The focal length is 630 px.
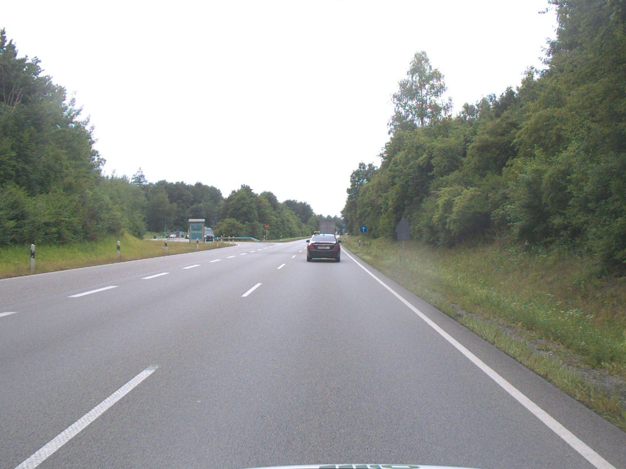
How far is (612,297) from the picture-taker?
43.0 ft

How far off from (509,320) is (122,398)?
25.4ft

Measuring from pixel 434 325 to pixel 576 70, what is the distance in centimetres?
787

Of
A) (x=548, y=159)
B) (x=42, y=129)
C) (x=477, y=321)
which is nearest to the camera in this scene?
(x=477, y=321)

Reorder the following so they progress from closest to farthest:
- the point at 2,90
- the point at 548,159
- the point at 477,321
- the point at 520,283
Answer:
the point at 477,321, the point at 520,283, the point at 548,159, the point at 2,90

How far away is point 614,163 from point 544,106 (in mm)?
9241

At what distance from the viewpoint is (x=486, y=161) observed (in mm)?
31225

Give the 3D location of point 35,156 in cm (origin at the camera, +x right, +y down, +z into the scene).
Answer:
(-1740, -468, 4035)

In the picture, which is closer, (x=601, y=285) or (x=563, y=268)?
(x=601, y=285)

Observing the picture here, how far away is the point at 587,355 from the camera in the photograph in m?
8.26

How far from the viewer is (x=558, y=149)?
21.9 m

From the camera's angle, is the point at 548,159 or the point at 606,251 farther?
the point at 548,159

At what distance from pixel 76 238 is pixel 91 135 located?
65.9 feet

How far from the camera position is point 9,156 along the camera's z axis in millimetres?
37469

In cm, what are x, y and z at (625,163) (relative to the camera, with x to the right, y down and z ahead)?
(741, -160, 1475)

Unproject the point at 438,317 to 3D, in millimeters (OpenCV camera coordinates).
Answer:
(2334, 1485, 11729)

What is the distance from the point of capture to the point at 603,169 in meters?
16.1

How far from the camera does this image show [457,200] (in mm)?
30648

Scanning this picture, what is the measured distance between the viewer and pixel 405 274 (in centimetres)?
2452

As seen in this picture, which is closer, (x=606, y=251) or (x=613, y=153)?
(x=606, y=251)

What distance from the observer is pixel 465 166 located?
35.2 m

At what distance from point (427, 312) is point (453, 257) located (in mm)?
17594

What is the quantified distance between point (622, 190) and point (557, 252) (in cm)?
454
